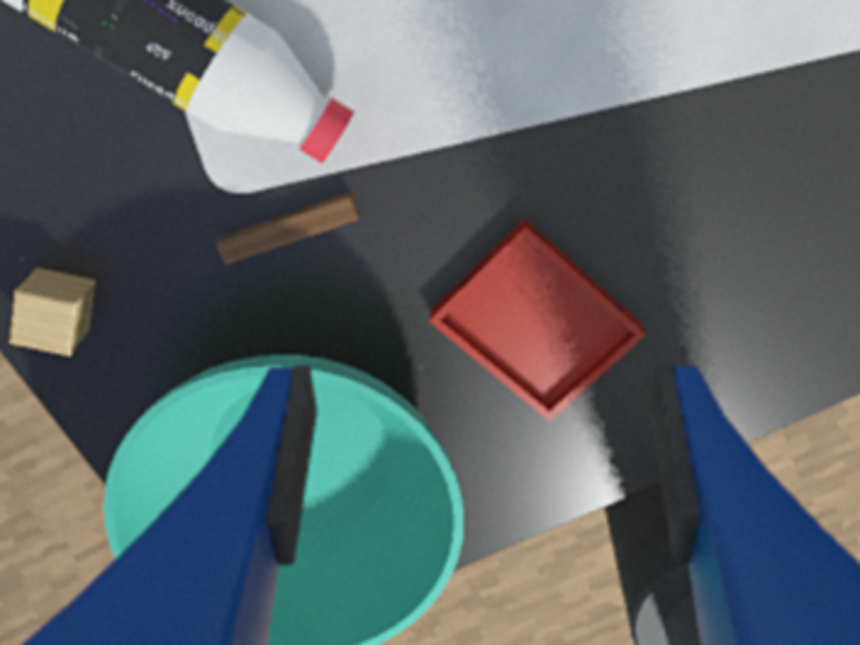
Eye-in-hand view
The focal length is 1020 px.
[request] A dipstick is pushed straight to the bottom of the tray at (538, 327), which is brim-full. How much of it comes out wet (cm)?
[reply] 0.8 cm
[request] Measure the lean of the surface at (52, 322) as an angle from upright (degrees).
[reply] 90 deg
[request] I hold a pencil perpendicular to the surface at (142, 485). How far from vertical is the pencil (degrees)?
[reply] 63 deg
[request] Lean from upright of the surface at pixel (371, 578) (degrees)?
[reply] 35 deg
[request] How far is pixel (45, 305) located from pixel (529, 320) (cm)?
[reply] 24.8 cm
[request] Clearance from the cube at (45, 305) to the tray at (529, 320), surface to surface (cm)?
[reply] 17.8 cm
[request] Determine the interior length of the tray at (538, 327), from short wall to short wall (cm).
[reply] 8.2 cm
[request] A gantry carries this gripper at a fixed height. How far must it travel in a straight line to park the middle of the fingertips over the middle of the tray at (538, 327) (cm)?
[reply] 19.0 cm
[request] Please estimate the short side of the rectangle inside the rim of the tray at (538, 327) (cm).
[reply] 6.5 cm
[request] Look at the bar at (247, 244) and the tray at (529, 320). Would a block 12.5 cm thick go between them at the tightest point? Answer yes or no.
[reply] no
